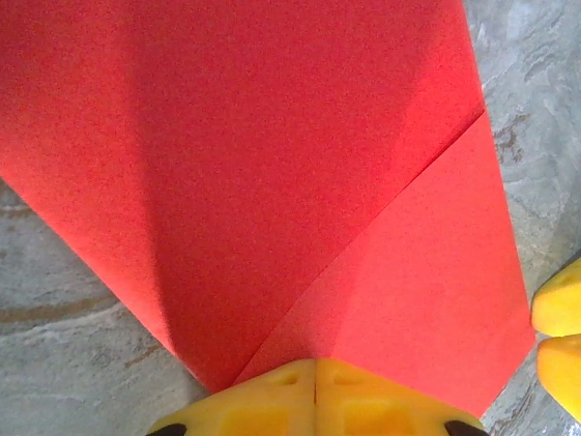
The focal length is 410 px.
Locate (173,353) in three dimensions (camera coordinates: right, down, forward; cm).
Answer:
(-2.1, 2.4, 7.3)

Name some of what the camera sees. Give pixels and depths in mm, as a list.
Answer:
- paper [281, 166]: 78 mm

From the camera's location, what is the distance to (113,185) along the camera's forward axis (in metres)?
0.063

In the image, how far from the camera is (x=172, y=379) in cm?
7.5

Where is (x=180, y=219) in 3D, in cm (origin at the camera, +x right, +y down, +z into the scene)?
(-1.9, 0.0, 6.9)

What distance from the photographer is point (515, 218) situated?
0.128m

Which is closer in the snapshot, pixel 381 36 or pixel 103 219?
pixel 103 219

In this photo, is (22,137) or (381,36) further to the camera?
(381,36)

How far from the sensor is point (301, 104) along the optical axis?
0.256 ft

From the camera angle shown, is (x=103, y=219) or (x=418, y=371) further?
(x=418, y=371)

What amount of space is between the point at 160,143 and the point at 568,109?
0.135 meters

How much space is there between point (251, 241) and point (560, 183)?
0.123 metres

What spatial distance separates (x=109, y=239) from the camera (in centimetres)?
6.4

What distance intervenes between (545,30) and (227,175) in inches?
4.27

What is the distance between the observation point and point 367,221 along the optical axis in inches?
3.65

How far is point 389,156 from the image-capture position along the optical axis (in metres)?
0.093

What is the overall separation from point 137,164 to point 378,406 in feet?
0.186

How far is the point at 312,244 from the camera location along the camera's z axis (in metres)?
0.085
